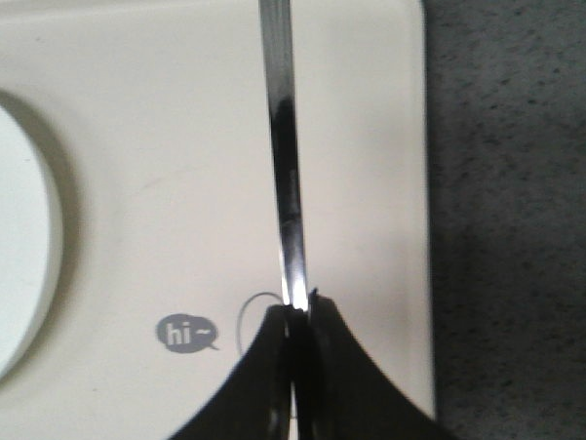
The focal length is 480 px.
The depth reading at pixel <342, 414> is 7.0 cm.
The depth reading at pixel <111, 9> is 26.9 cm.
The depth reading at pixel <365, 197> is 22.1 cm.
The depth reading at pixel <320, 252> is 22.2 cm.
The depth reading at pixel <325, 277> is 22.0 cm.
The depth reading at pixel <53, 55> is 27.5 cm.
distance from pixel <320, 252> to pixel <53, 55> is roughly 19.3 cm
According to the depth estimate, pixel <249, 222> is 23.3 cm from the camera.
